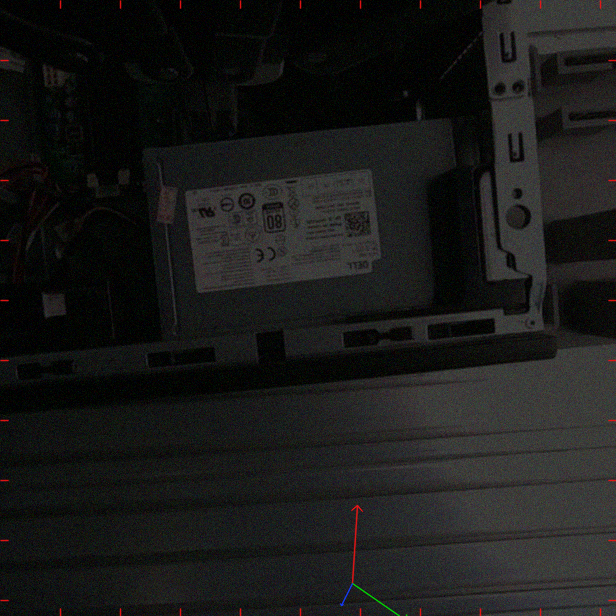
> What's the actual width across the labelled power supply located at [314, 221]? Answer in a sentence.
My estimate is 7.7cm.
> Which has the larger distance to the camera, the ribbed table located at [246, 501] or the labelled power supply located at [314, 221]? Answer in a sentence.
The ribbed table is the farther one.
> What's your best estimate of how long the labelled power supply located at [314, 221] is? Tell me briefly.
close to 11.3cm
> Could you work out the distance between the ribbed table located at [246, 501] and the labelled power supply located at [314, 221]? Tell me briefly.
Somewhere around 24.1cm.
